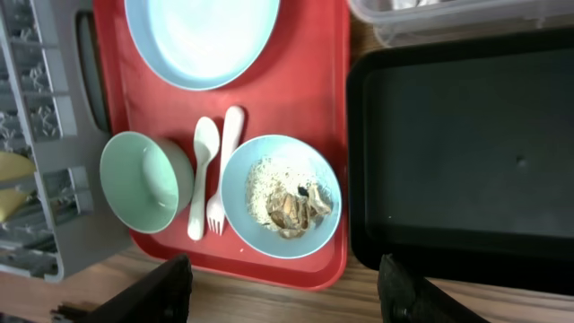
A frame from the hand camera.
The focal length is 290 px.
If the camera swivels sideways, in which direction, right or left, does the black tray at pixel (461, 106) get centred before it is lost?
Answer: right
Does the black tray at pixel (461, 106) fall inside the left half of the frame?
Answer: no
